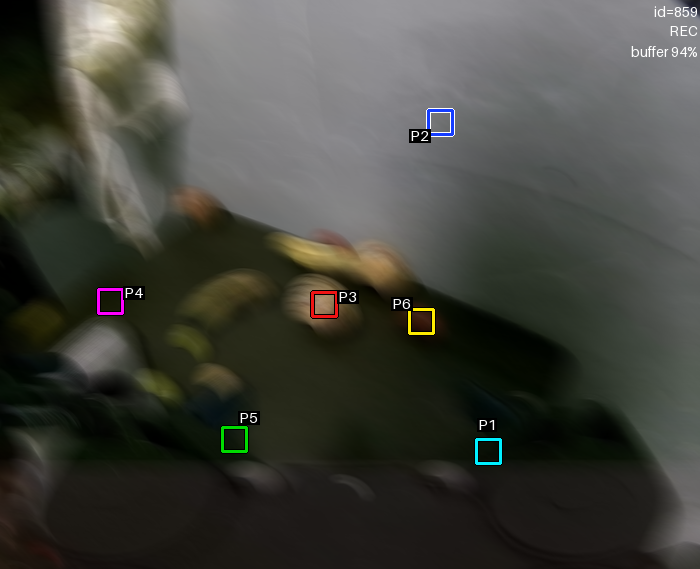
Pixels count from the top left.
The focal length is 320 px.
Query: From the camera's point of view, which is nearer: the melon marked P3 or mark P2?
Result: mark P2
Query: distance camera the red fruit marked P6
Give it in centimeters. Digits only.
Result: 30.3
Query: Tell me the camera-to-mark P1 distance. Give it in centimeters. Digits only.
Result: 6.3
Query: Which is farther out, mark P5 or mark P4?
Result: mark P4
